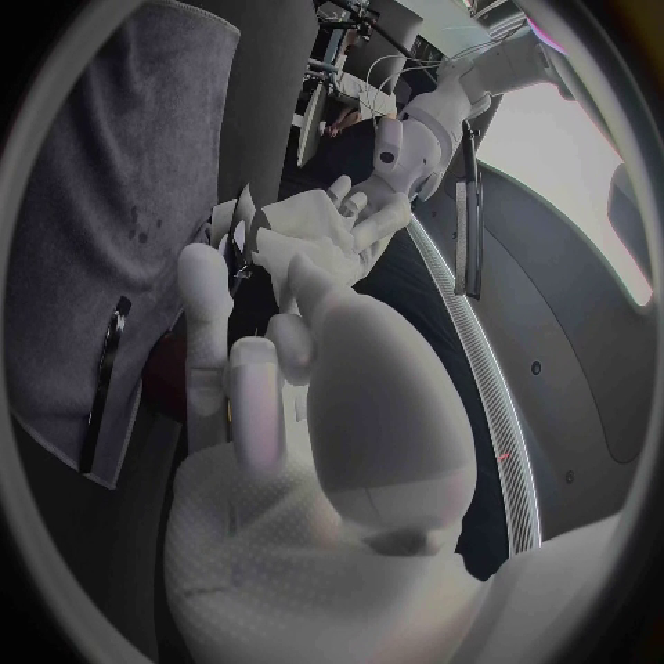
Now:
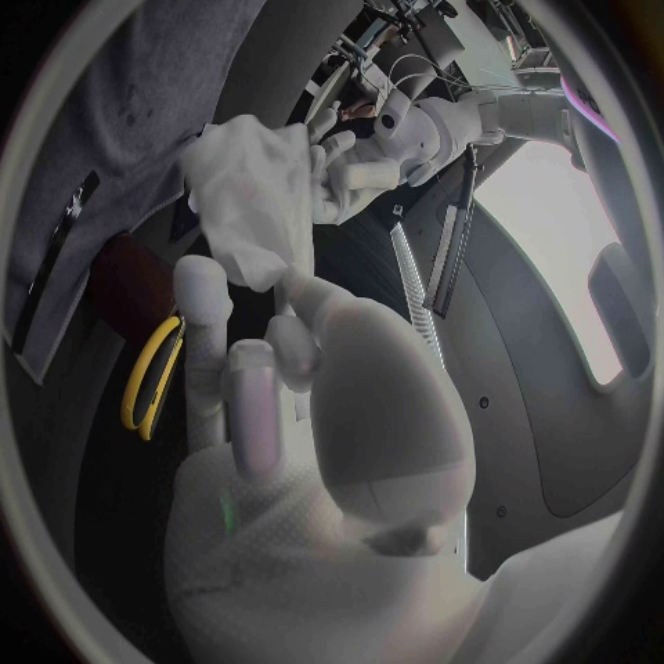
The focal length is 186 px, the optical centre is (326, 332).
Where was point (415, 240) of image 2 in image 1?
[431, 223]
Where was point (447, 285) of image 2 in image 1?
[474, 265]
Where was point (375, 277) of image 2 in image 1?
[402, 276]
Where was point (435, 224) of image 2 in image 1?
[447, 201]
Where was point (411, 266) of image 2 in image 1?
[434, 252]
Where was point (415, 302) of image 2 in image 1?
[447, 290]
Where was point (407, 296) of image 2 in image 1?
[438, 285]
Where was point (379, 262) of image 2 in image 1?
[402, 259]
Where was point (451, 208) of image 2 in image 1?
[460, 184]
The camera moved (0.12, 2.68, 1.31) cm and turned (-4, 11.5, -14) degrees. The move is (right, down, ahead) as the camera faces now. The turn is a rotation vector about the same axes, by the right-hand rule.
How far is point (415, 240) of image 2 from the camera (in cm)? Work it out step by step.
In image 1: (431, 223)
Lens distortion: too large to triangulate
Depth ≈ 187.7 cm
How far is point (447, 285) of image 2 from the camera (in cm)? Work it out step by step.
In image 1: (474, 265)
Lens distortion: too large to triangulate
Depth ≈ 60.1 cm
